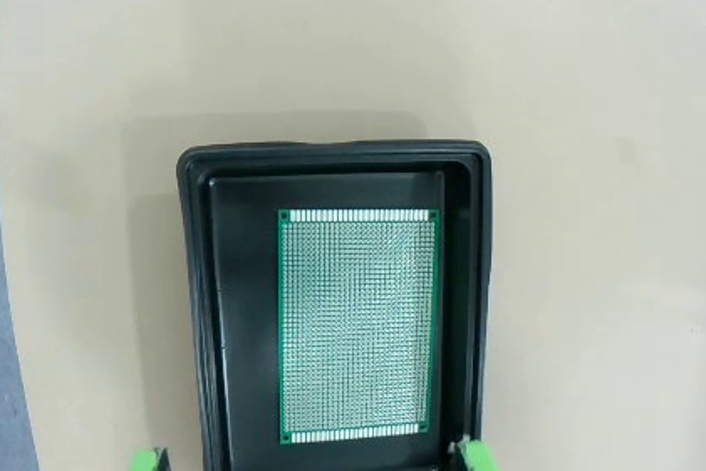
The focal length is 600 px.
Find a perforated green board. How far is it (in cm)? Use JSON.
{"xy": [358, 270], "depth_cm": 29.1}
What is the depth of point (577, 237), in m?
0.313
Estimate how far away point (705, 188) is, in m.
0.322
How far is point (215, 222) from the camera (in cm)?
27.4
